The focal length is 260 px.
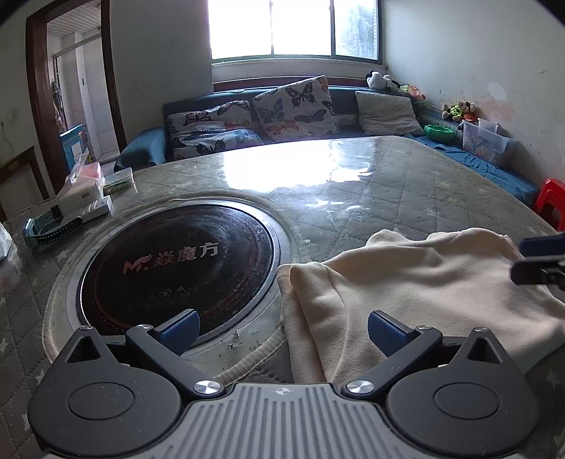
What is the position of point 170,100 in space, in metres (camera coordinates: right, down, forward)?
(-0.874, -1.135, 1.643)

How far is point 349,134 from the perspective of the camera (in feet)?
5.902

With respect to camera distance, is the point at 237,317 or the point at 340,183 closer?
the point at 237,317

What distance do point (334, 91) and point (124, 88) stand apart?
1694mm

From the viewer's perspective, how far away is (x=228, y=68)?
2092mm

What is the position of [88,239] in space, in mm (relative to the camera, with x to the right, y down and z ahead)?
(-274, -11, 290)

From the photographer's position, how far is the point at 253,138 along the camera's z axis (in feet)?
5.260

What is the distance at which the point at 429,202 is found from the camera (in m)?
0.331

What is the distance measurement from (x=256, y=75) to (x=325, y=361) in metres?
2.760

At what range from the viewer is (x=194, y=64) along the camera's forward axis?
1535mm

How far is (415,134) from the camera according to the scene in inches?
72.02

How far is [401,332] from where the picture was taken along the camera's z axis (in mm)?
103

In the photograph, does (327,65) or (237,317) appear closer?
(237,317)

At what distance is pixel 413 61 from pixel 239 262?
118.59 inches

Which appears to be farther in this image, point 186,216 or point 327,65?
point 327,65

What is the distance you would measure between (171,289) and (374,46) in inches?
137.63

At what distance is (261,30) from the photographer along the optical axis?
2.015 meters

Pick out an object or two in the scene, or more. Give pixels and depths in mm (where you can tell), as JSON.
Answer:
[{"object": "quilted round table", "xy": [388, 177], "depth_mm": 400}, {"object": "cream garment", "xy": [417, 282], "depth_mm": 200}, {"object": "red stool", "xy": [551, 198]}, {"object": "blue watch", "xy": [49, 230]}, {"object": "round black induction cooktop", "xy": [177, 261], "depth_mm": 253}]
